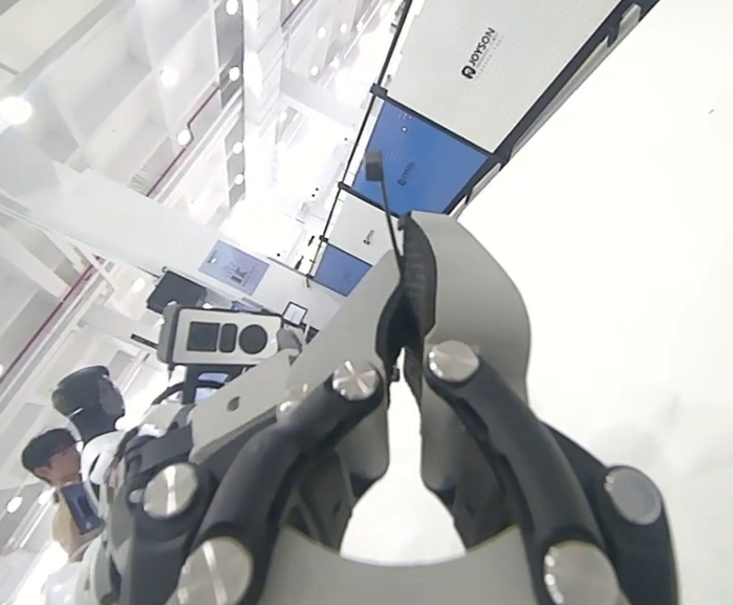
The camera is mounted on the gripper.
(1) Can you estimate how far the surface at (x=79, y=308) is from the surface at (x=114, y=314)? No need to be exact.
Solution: ~0.5 m
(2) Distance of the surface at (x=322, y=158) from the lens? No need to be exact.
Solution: ~8.0 m
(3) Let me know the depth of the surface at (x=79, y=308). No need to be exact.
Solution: ~7.5 m
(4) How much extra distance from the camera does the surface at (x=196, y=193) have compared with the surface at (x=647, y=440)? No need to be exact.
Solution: ~7.9 m
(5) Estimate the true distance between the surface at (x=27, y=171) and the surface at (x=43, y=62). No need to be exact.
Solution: ~1.3 m
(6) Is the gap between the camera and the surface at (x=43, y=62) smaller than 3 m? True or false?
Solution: false
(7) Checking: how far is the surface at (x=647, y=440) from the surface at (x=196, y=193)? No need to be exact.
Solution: ~8.6 m
